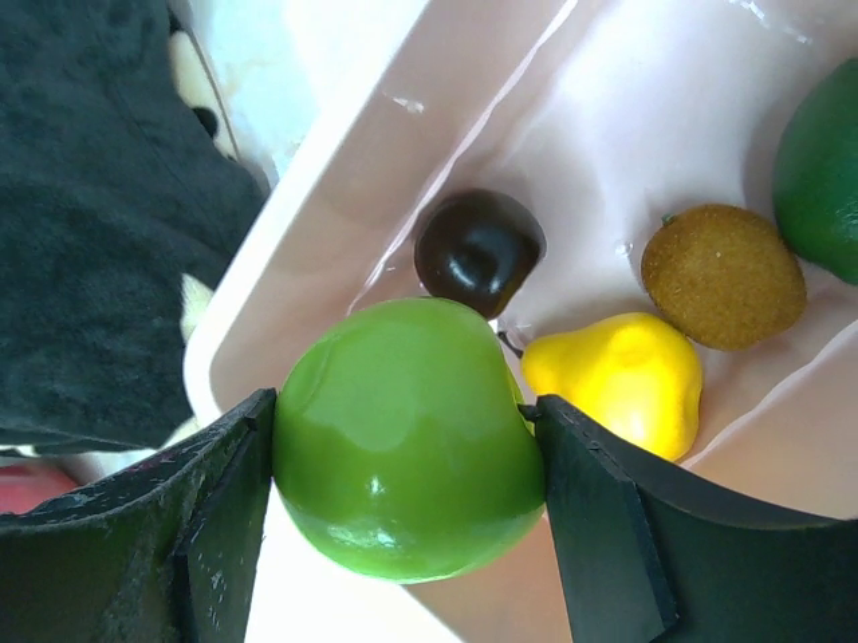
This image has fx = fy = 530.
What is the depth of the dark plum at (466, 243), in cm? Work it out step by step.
True span ≈ 5.5 cm
Endpoints: (427, 221), (526, 278)
Span in the image = √((526 - 427)² + (278 - 221)²) = 114 px
Depth = focal length · true span / span in the image = 530 · 5.5 / 114 = 25.6 cm
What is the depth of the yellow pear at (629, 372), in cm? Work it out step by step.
True span ≈ 7.5 cm
Endpoints: (554, 334), (698, 407)
Span in the image = √((698 - 554)² + (407 - 334)²) = 161 px
Depth = focal length · true span / span in the image = 530 · 7.5 / 161 = 24.7 cm
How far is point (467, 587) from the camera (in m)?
0.205
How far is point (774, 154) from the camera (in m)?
0.242
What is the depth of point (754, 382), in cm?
23.9
